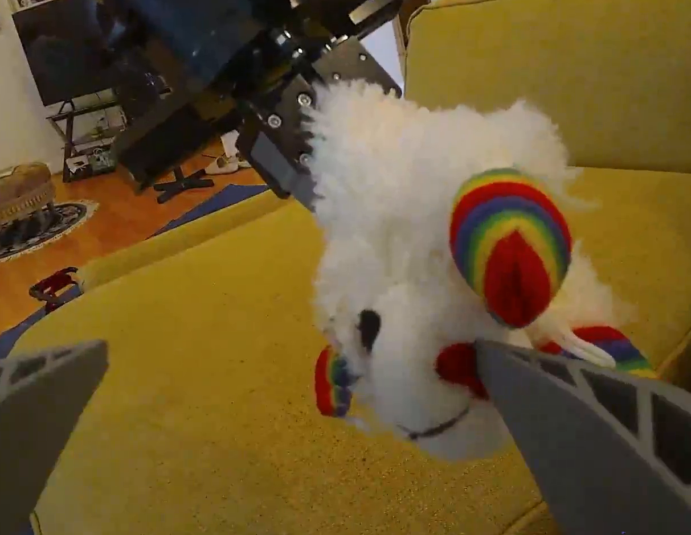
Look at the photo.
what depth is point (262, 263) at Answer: around 59.9 centimeters
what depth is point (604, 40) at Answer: around 67.1 centimeters
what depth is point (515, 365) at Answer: around 10.1 centimeters
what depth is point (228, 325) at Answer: around 48.9 centimeters
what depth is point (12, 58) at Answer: around 430.8 centimeters
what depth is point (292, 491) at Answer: around 32.1 centimeters
